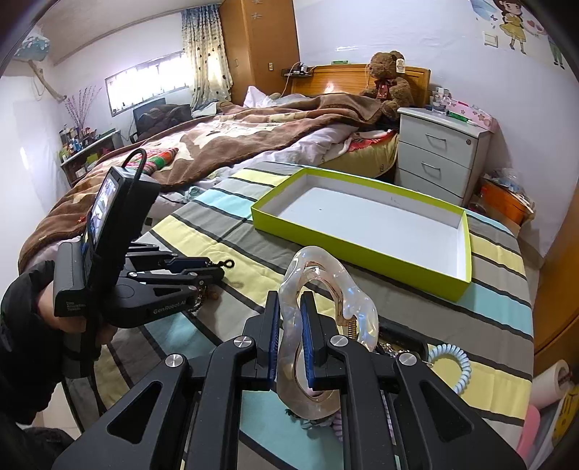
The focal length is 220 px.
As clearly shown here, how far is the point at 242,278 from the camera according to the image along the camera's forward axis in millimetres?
243

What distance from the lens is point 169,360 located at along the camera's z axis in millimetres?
60

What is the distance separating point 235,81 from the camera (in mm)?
2036

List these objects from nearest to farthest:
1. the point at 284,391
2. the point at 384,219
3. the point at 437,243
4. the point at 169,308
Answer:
the point at 284,391 → the point at 169,308 → the point at 437,243 → the point at 384,219

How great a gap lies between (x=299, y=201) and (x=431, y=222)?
0.687 feet

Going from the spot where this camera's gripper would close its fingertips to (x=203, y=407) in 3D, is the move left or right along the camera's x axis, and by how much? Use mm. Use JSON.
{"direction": "left", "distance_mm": 23}

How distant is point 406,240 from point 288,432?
0.827 feet

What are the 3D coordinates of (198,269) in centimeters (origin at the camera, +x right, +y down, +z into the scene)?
(-9.1, 2.7, 21.3)

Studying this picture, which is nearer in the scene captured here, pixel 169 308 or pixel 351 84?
pixel 169 308

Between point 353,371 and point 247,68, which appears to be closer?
point 353,371

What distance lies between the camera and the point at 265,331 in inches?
3.28

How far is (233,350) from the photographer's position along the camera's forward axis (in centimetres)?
6.9

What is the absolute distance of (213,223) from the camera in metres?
0.33

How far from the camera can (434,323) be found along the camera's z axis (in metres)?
0.17

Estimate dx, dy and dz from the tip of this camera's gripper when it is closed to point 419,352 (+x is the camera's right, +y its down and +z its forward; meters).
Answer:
(0.107, 0.053, 0.014)

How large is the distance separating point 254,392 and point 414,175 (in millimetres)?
1084

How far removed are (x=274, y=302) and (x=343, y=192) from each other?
0.29 m

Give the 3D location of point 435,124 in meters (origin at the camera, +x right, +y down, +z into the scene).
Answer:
(0.619, -0.495, 0.681)

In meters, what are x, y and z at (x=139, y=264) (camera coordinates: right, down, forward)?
(-0.147, 0.022, 0.185)

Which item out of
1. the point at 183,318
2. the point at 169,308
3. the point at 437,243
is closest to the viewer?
the point at 169,308

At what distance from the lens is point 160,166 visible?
2.475 ft

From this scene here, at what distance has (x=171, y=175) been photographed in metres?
0.65

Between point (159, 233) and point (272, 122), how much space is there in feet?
3.59

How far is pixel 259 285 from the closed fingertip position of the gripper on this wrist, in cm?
11.0

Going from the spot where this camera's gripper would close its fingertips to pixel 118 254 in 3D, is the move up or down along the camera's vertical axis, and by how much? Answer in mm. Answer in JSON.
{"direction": "up", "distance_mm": 29}

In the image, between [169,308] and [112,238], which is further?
[169,308]

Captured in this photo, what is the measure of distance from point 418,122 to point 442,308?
917 millimetres
